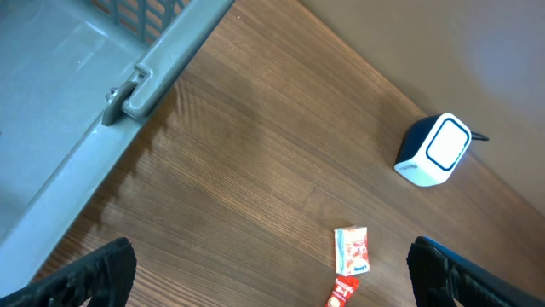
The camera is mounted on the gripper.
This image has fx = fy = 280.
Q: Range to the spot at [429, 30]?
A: The camera sees the spot at [429, 30] at a depth of 44.0 cm.
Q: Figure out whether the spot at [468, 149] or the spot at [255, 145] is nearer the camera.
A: Depth-wise, of the spot at [255, 145] and the spot at [468, 149], the nearer is the spot at [255, 145].
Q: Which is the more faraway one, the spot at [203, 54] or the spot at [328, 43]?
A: In this photo, of the spot at [203, 54] and the spot at [328, 43], the more distant one is the spot at [328, 43].
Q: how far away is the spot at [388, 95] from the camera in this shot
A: The spot at [388, 95] sits 56.4 cm from the camera.
